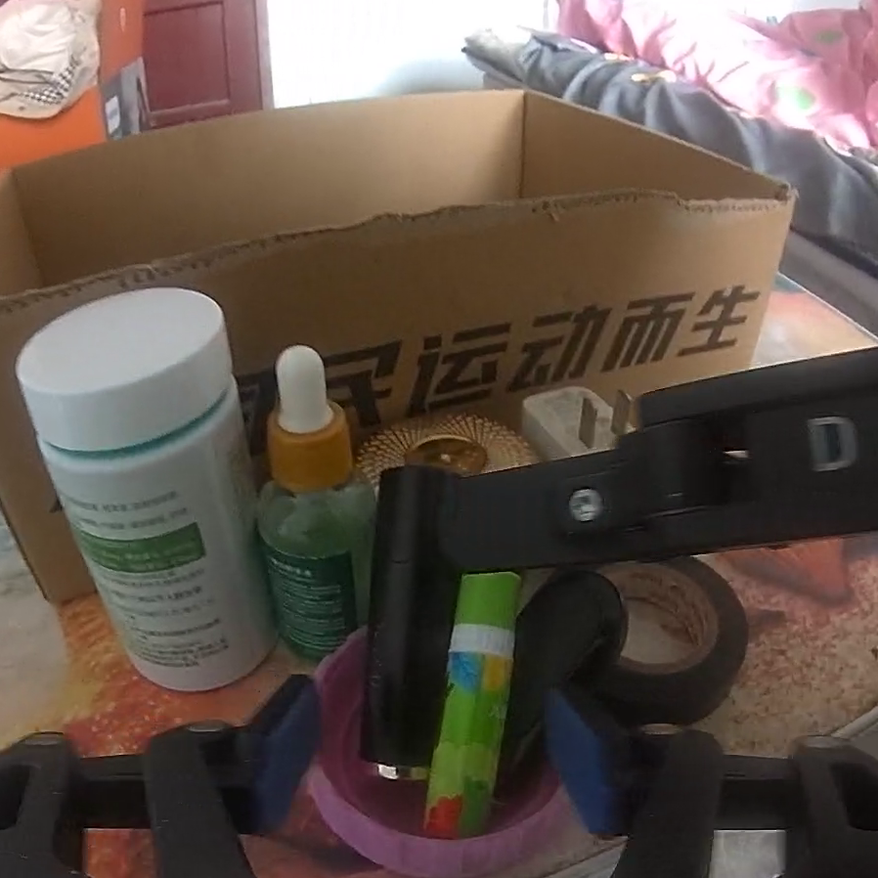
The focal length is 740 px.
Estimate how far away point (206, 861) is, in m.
0.07
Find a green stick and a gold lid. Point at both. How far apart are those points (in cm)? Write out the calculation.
Green stick: pixel (476, 709), depth ≈ 16.2 cm
Gold lid: pixel (442, 446), depth ≈ 22.0 cm
Gap across the image ≈ 6.5 cm
Depth gap = 22.0 - 16.2 = 5.8 cm
Total distance = √(gap across the image² + depth gap²) = √(6.5² + 5.8²) = 8.7 cm
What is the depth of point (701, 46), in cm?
77.0
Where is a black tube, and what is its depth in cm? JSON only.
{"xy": [402, 623], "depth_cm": 17.2}
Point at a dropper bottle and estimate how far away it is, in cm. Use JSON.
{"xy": [309, 545], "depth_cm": 18.0}
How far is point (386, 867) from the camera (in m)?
0.16
